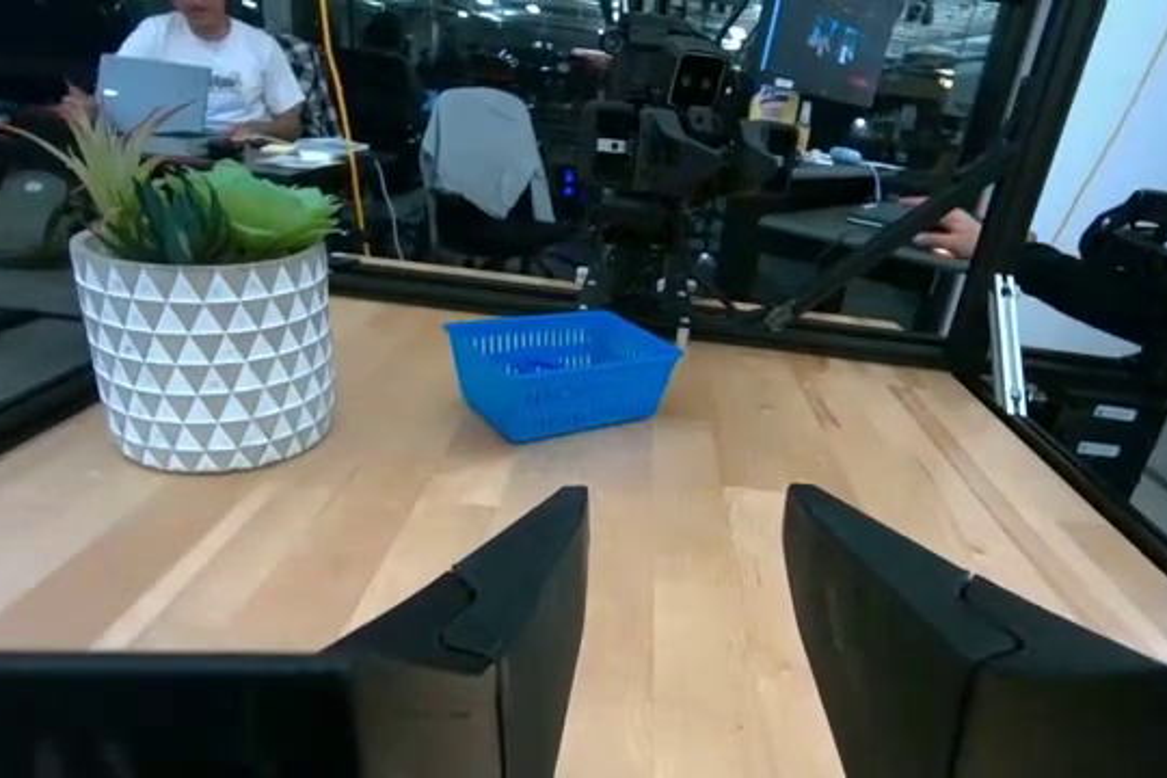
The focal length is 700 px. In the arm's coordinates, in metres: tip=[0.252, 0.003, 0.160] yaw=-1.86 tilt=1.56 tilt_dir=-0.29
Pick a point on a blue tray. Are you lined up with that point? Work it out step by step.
Blue tray: pixel (562, 372)
Spot straight below the gripper: below the image
Offset right in the image ≈ -0.043 m
Offset up in the image ≈ 0.365 m
Image right, in the arm's axes = (cos(yaw), sin(yaw)) = (cos(-1.86), sin(-1.86)) = (-0.285, -0.958)
Image up, in the arm's axes = (-sin(yaw), cos(yaw)) = (0.958, -0.285)
Move = offset right * image right + offset up * image up = -0.043 * (-0.285, -0.958) + 0.365 * (0.958, -0.285) = (0.362, -0.063) m
New position = tip + move = (0.252, 0.003) + (0.362, -0.063) = (0.614, -0.060) m
Length of the move = sqrt(0.362^2 + (-0.063)^2) = 0.367 m
Lined up (within 0.02 m)? 0.367 >= 0.02, so no
